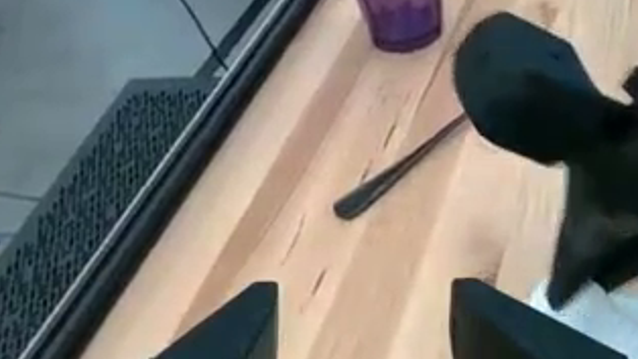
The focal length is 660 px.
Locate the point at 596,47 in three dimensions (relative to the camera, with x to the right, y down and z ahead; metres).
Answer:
(0.203, -0.097, 0.487)

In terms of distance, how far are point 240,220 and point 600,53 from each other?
28.6 cm

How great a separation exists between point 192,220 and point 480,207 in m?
0.198

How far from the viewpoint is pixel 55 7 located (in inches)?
107.10

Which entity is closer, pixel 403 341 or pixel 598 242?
pixel 598 242

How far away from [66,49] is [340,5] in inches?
82.01

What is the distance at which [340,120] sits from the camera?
0.502 meters

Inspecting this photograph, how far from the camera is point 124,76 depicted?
221.2cm

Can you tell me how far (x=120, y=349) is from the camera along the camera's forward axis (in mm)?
398

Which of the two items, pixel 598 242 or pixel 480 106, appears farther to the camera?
pixel 598 242

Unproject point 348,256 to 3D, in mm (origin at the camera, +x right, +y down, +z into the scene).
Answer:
(18, 48, 406)

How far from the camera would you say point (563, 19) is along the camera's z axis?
52.1 cm

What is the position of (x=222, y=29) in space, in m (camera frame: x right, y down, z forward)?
(-0.333, -0.515, 2.270)

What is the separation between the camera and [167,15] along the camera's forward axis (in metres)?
2.447

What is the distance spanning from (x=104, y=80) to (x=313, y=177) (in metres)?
1.931

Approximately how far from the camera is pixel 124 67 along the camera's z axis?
7.367 ft

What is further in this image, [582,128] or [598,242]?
[598,242]

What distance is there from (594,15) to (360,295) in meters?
0.302

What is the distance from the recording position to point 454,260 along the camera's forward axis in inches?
15.21

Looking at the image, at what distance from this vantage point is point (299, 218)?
441mm

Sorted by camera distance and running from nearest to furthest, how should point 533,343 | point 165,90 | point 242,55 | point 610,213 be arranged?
1. point 533,343
2. point 610,213
3. point 242,55
4. point 165,90

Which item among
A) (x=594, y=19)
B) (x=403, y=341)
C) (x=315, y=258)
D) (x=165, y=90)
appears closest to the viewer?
(x=403, y=341)

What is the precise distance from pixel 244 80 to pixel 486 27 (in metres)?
0.325
